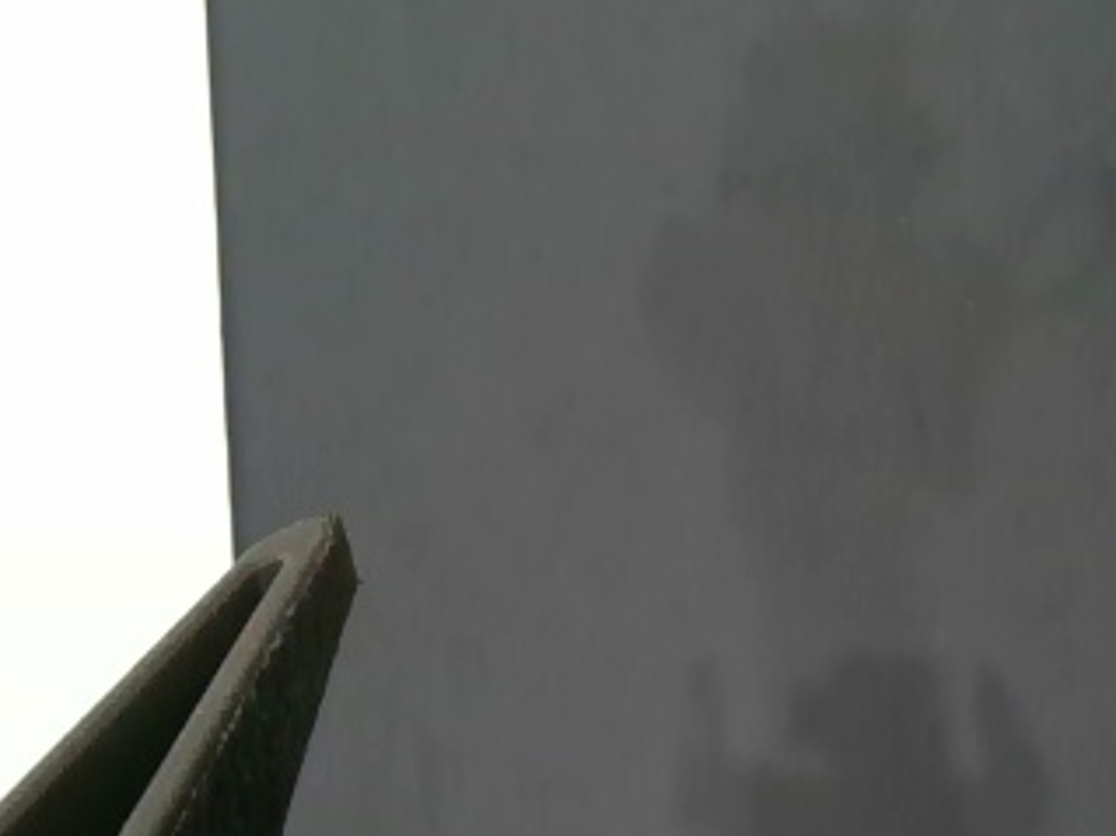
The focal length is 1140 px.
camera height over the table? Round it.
43 cm
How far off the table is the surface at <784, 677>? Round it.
0 cm
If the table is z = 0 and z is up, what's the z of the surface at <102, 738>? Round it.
35 cm
